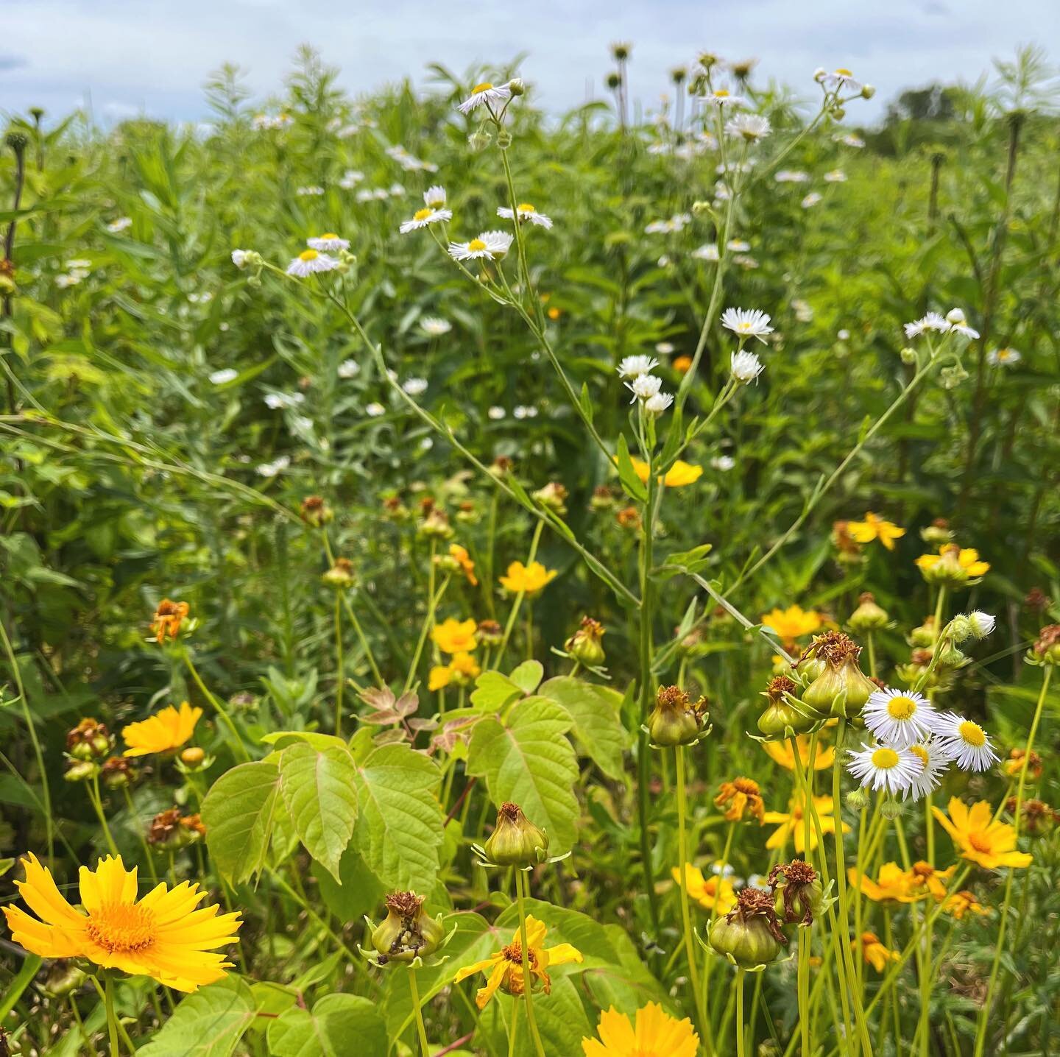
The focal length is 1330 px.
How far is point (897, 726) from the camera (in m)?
0.290
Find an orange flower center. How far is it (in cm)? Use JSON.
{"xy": [122, 928], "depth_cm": 28.8}
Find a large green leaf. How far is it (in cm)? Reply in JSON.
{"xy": [530, 765], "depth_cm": 35.8}
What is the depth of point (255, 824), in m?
0.344
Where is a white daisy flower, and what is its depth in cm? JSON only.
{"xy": [884, 768], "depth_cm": 30.0}
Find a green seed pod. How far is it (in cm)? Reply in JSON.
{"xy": [406, 930], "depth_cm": 29.0}
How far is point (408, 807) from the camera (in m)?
0.344
